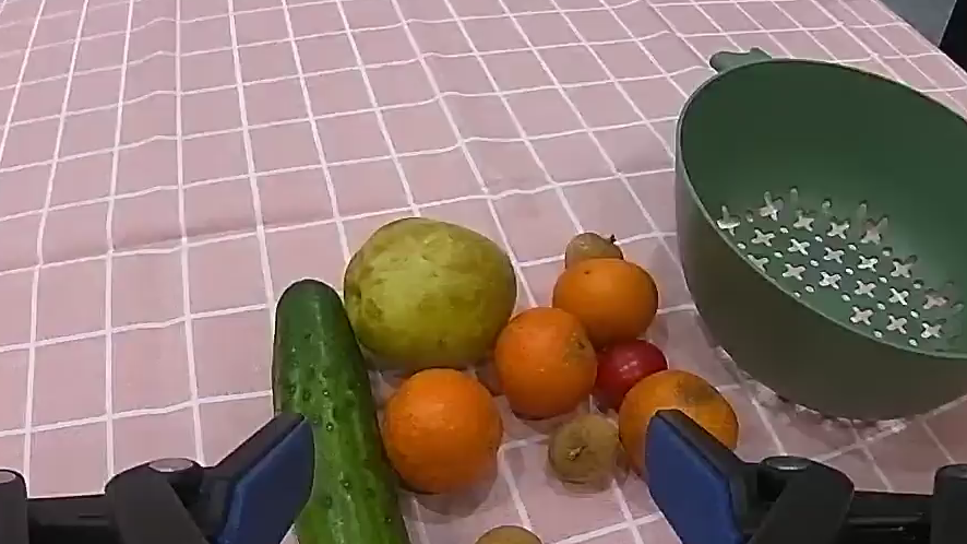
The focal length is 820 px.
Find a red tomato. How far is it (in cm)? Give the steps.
Pixel: (623, 364)
Endpoints: (595, 391), (652, 344)
Size in pixels = sqrt((652 - 595)^2 + (391 - 344)^2) = 74 px
True size ≈ 3.1 cm
Depth = focal length * true size / size in pixels = 820 * 3.1 / 74 = 34.4 cm
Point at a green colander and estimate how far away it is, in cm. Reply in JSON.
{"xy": [871, 256], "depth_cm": 41.4}
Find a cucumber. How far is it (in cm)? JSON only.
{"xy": [350, 527], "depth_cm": 25.7}
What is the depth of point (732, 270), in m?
0.287
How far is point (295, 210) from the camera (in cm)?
41.4
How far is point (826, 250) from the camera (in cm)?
41.6
